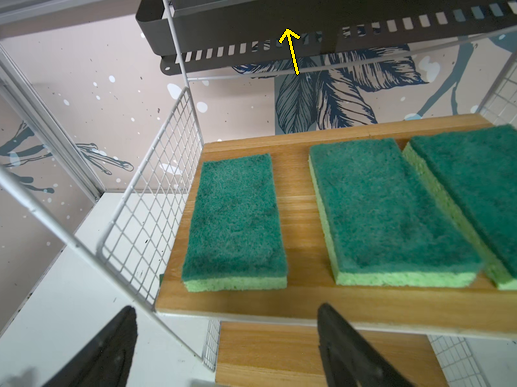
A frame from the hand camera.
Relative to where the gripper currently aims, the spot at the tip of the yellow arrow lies 6.2 cm right and 12.3 cm up.
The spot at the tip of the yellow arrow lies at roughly 21.4 cm from the camera.
